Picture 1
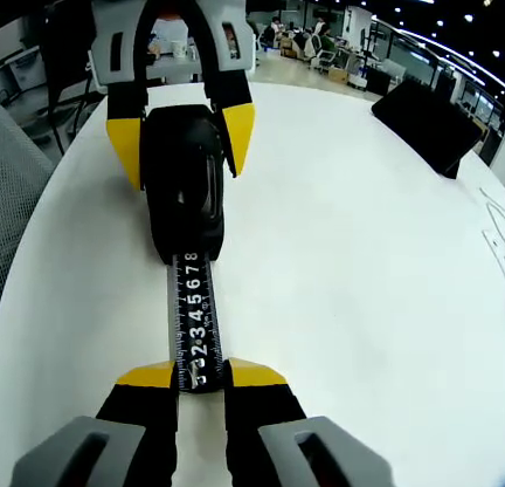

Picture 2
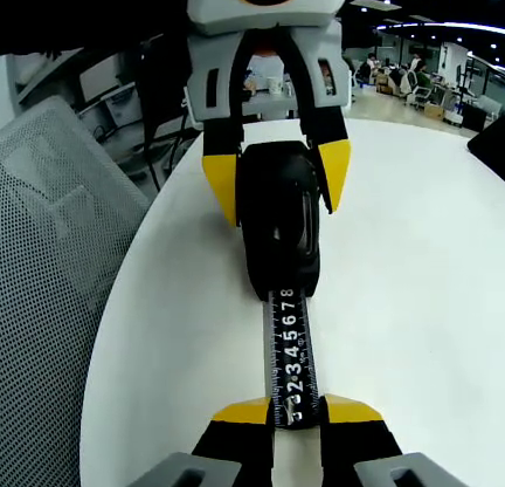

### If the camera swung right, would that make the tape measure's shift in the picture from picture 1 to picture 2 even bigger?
No.

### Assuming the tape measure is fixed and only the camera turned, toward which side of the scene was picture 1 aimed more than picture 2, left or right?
Right.

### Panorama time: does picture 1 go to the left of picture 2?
No.

